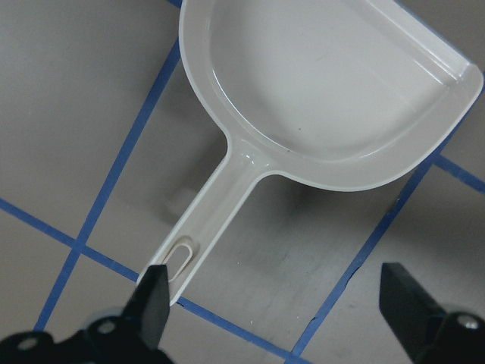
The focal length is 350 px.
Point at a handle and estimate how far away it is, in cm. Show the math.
Pixel: (213, 208)
Endpoints: (188, 208), (221, 233)
Span in pixels = √((221 − 188)² + (233 − 208)²) = 41 px
Actual span ≈ 2.9 cm
Depth = focal length × actual span / span in pixels = 350 × 2.9 / 41 = 24.8 cm
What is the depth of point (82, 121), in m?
0.32
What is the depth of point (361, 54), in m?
0.29
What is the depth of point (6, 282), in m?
0.35
